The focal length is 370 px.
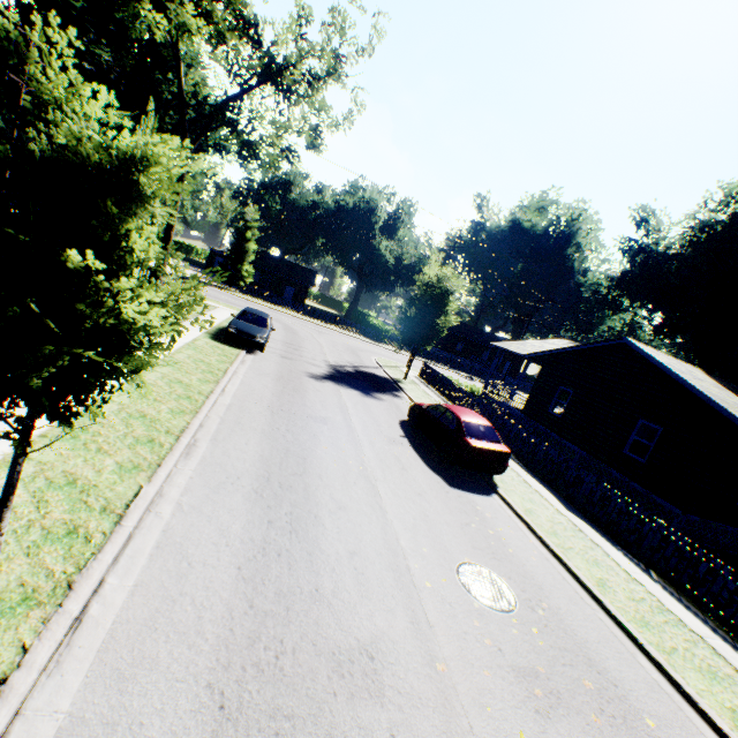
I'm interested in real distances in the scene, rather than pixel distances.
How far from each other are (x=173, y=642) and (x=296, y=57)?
28367 mm

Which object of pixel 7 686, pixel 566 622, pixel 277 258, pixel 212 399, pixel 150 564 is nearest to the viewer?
pixel 7 686

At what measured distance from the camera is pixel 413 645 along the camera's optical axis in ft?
16.3

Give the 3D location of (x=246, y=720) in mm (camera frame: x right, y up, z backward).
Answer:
(-1162, -3323, -3492)

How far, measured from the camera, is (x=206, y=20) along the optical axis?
68.6ft

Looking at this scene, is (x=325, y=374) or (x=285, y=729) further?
(x=325, y=374)

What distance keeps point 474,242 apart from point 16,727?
80459 millimetres

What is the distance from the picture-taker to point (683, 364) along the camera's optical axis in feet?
56.3

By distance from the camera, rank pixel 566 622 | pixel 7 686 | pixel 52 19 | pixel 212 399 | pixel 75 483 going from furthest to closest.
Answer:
1. pixel 212 399
2. pixel 566 622
3. pixel 75 483
4. pixel 52 19
5. pixel 7 686

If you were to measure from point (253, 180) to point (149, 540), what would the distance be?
267 ft

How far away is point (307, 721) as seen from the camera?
12.0 feet

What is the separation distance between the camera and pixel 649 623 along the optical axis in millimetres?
7387

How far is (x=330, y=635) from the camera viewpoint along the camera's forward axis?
4652 mm

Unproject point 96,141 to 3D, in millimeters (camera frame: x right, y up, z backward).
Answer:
(-2151, 1796, -2910)

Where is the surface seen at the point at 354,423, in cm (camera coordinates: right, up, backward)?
(-50, -190, -1282)

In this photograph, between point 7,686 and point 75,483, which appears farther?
point 75,483

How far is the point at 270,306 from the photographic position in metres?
39.0

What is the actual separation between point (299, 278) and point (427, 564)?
50.1m

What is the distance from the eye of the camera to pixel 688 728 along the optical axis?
17.5ft

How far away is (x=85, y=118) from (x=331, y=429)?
910cm

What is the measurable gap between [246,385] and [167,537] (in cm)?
769

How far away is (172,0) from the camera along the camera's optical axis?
19.8 m

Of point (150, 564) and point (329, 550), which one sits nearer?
point (150, 564)
